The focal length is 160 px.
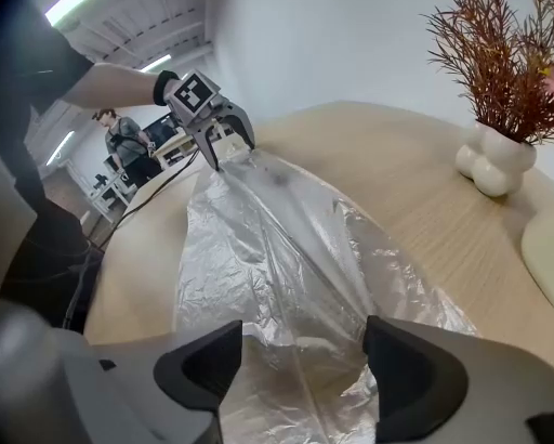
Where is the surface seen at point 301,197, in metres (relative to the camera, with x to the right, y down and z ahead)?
(0.023, -0.023, 0.155)

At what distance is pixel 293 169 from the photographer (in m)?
0.251

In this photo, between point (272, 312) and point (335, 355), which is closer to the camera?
point (335, 355)

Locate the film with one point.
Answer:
[272,251]

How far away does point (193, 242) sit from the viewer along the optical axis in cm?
20.8

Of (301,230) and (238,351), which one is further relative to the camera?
(301,230)

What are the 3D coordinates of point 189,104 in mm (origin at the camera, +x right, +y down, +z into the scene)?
(-168, -217, 263)

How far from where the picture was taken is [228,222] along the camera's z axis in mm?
163

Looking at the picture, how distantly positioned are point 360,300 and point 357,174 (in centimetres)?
17.4

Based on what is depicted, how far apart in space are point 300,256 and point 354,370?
88 mm

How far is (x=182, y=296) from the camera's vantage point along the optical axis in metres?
0.155

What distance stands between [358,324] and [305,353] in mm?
45

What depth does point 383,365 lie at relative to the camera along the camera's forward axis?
45 mm

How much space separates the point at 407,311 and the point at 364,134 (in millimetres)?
347

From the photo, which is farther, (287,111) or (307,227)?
(287,111)

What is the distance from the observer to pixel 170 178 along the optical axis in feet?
1.536

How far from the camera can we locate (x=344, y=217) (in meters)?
0.129

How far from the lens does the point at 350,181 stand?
0.199m
